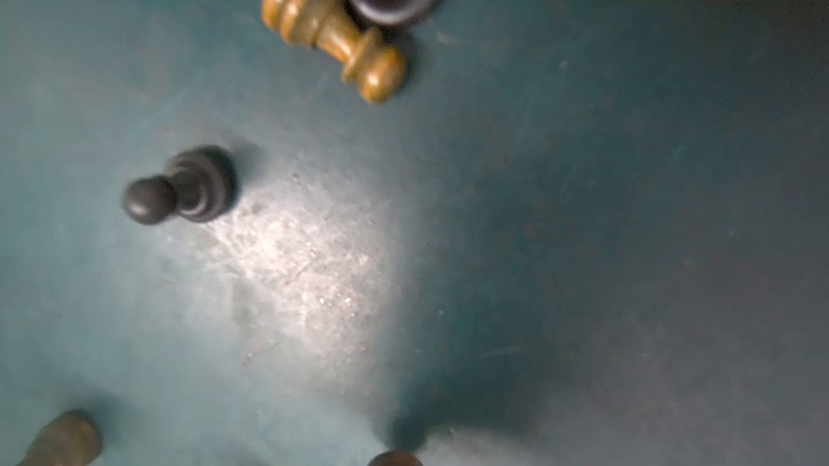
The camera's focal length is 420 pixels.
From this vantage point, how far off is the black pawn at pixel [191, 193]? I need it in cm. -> 9.6
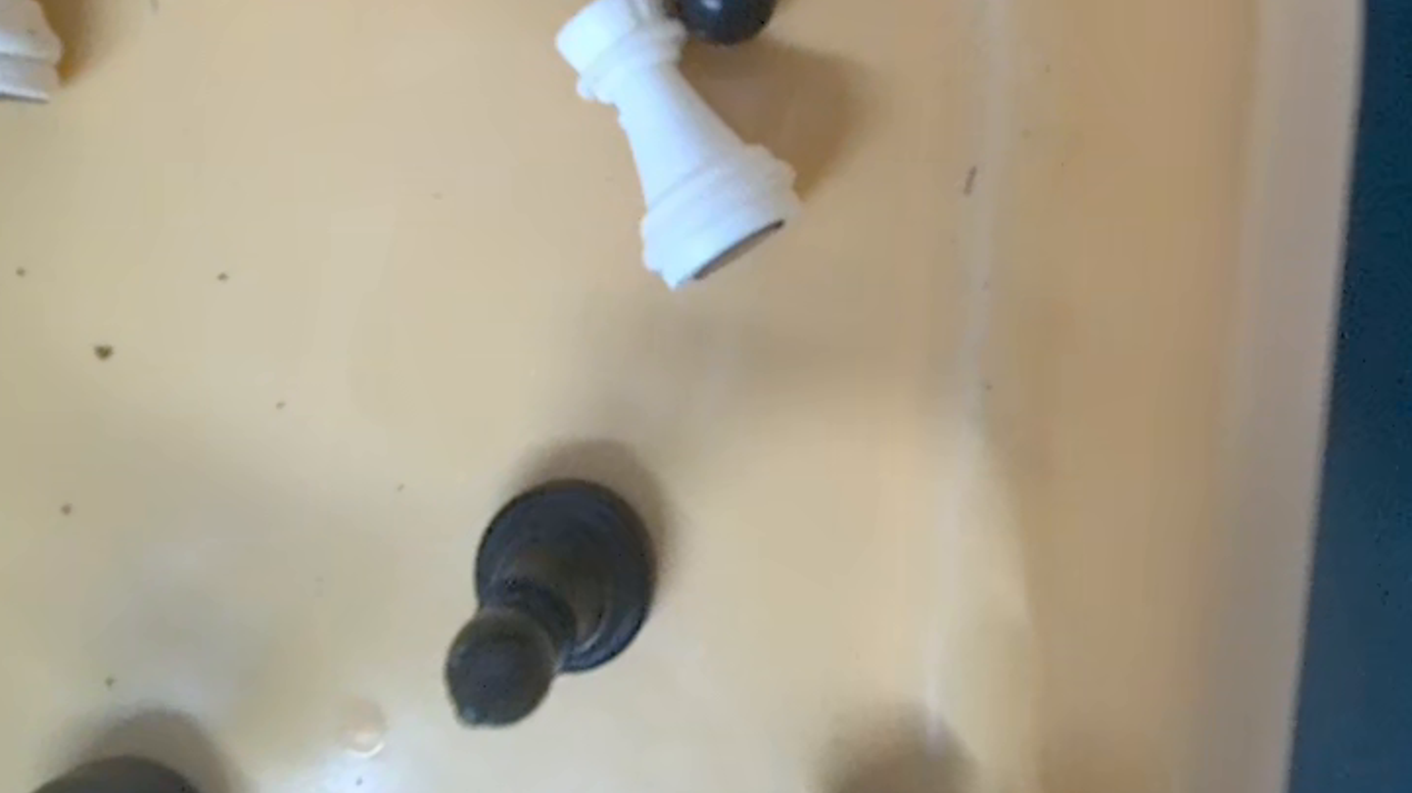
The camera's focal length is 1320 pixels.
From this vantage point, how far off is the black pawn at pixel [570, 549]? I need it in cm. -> 14.1
